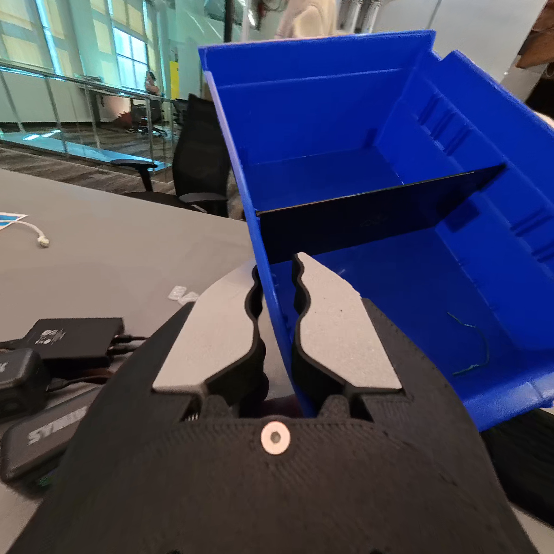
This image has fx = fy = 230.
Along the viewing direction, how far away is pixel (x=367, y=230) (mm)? 202
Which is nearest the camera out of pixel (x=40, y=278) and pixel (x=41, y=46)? pixel (x=40, y=278)
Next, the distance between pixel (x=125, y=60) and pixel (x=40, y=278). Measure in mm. 6885
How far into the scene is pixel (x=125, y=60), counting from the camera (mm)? 4836
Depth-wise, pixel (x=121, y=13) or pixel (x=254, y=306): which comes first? pixel (x=254, y=306)
